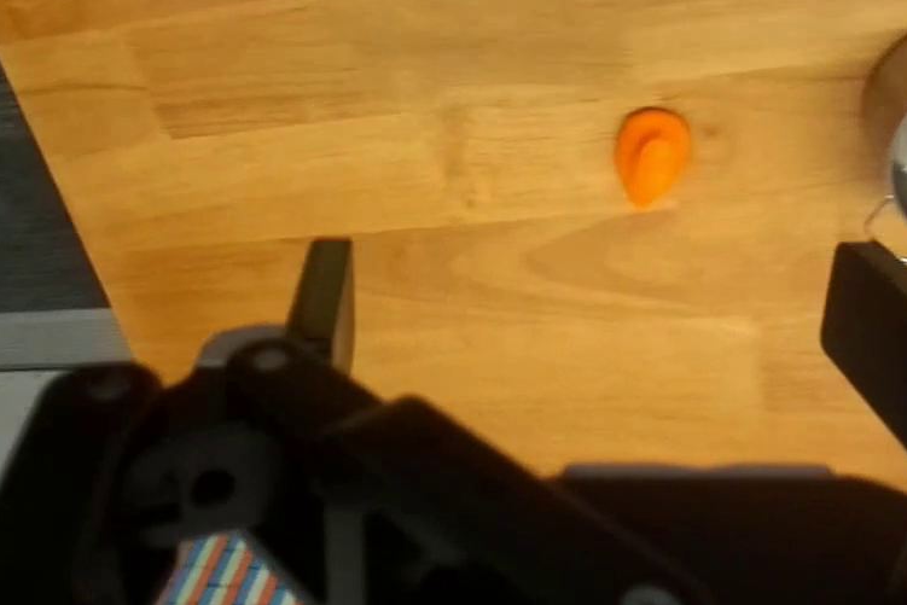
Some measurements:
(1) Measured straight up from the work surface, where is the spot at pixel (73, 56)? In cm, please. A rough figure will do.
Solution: 0 cm
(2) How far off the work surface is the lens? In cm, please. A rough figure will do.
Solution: 45 cm
